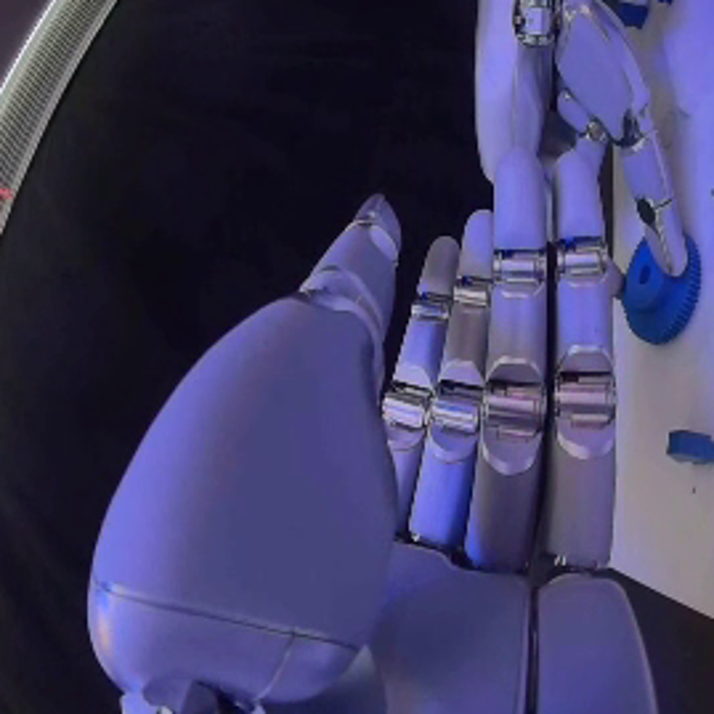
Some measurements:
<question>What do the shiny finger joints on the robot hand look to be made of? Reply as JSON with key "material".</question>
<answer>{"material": "metal"}</answer>
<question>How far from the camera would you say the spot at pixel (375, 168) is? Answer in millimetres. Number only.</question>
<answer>654</answer>
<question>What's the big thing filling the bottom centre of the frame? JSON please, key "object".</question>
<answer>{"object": "robot hand"}</answer>
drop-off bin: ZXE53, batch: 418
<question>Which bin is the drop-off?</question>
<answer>The drop-off bin is ZXE53.</answer>
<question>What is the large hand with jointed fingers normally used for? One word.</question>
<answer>Grasping</answer>
